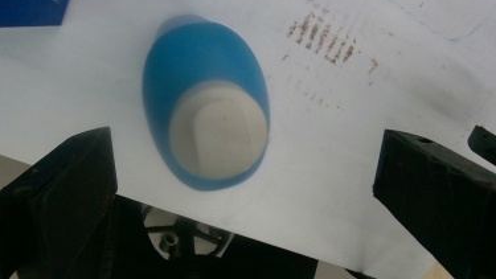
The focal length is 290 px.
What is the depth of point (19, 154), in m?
0.274
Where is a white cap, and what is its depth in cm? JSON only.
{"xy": [218, 130], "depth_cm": 8.3}
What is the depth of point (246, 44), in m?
0.272
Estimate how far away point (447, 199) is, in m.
0.069
